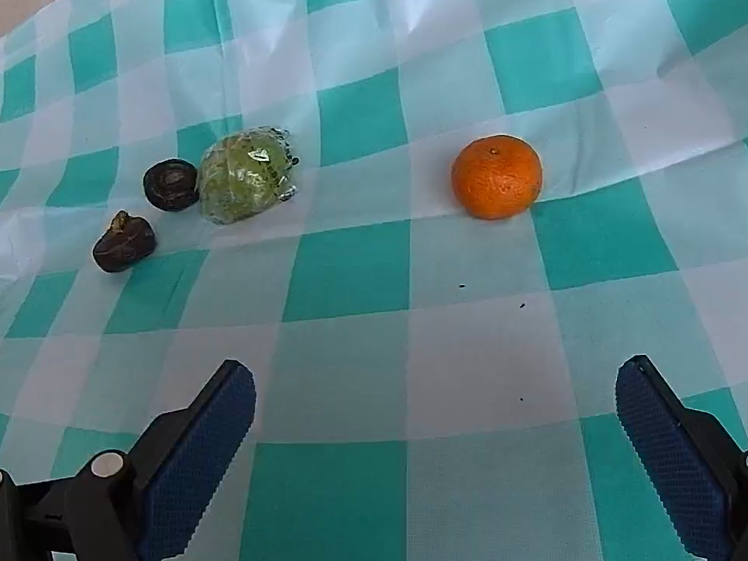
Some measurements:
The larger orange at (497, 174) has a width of 4.1 cm.
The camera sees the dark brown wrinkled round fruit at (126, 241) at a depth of 23.9 cm.
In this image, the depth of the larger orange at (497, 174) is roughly 20.8 cm.
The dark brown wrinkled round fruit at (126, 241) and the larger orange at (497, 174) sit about 21.4 cm from each other.
